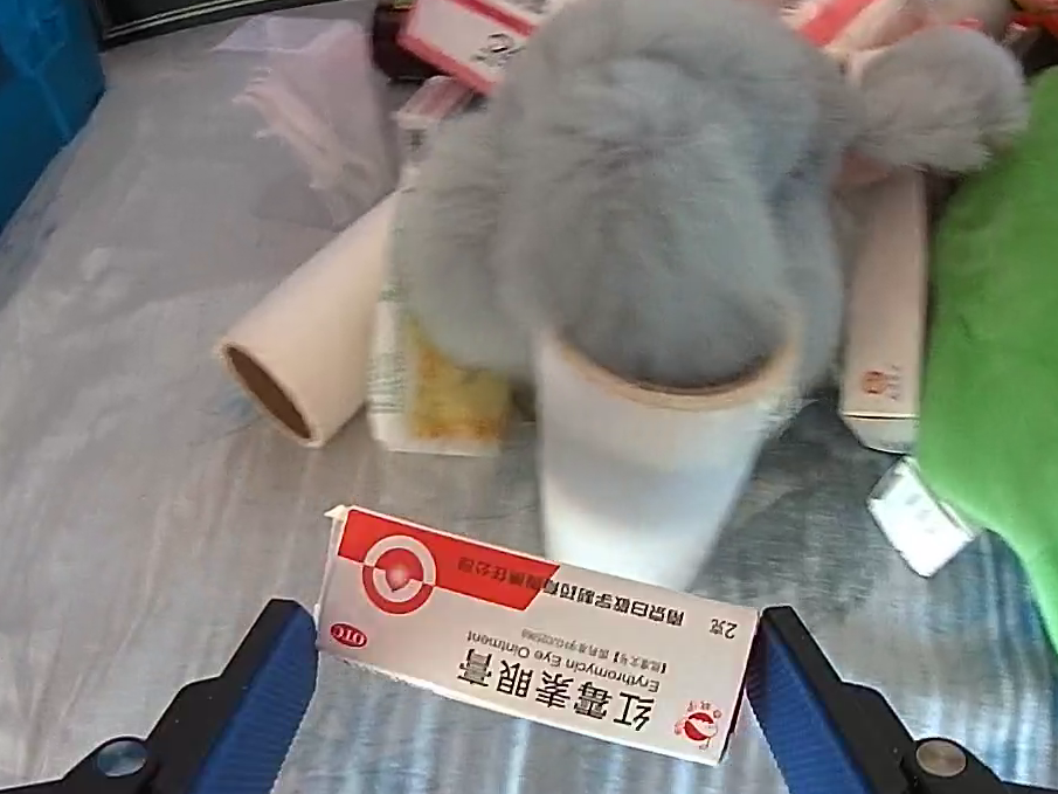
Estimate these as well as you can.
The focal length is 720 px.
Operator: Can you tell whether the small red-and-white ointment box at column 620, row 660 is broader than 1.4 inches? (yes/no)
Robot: no
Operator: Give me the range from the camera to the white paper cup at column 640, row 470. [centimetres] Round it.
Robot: 13 centimetres
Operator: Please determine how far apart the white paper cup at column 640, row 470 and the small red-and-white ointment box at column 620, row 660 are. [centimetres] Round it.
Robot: 4 centimetres
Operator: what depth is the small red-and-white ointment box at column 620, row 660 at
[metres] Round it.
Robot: 0.10 metres
